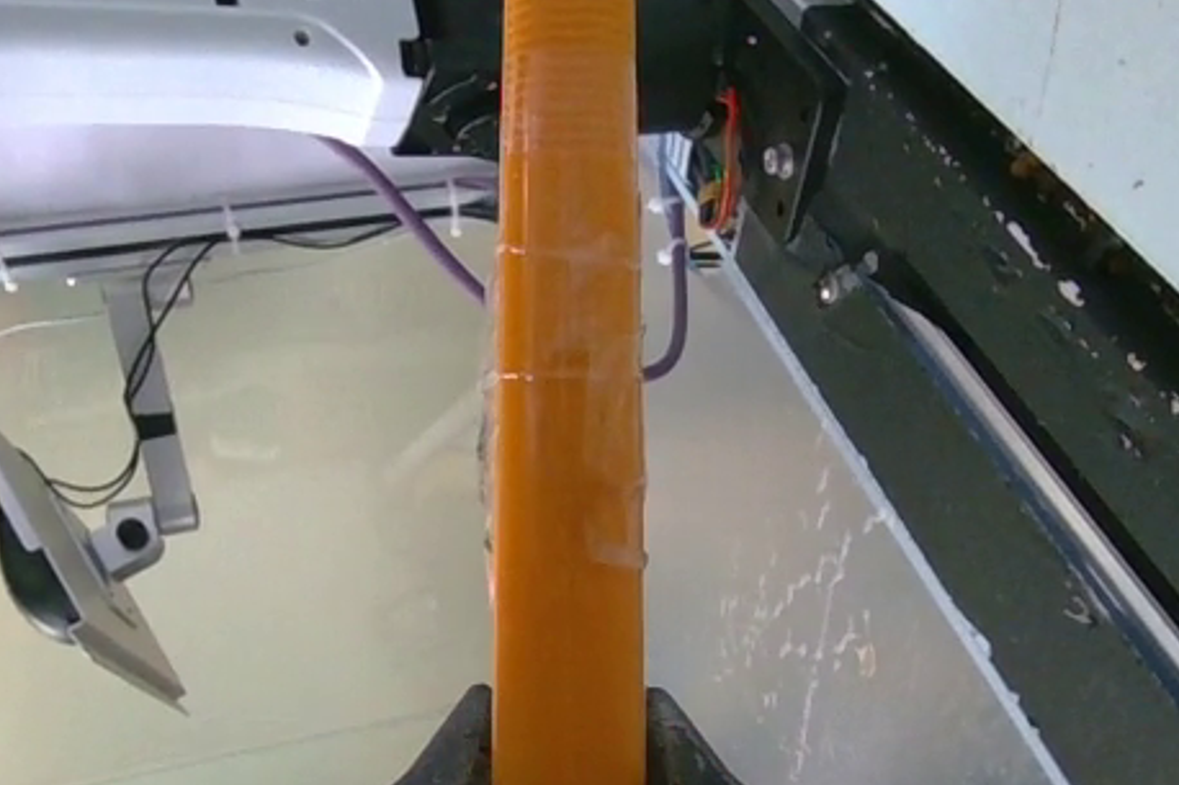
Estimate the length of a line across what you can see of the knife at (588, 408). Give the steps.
True size ~ 1.6 cm
Endpoints: (493, 409), (643, 408)
Size in pixels = sqrt((643 - 493)**2 + (409 - 408)**2) = 150 px
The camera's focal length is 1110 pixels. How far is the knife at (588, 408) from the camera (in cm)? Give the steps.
Depth = focal length * true size / size in pixels = 1110 * 1.6 / 150 = 11.8 cm
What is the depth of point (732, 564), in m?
0.571
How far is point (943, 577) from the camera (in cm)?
39.0
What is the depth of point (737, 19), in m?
0.449
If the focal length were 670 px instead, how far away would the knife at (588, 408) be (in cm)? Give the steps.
Depth = focal length * true size / size in pixels = 670 * 1.6 / 150 = 7.1 cm
